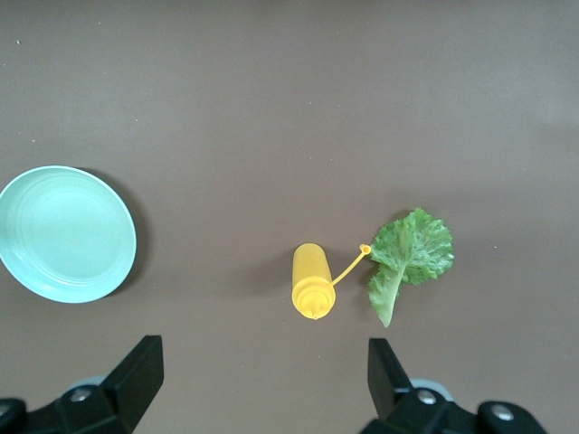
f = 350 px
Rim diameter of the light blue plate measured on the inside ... 19 cm
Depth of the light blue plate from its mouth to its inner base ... 2 cm
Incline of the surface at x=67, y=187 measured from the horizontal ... 14°
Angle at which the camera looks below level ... 78°
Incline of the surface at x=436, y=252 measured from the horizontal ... 18°
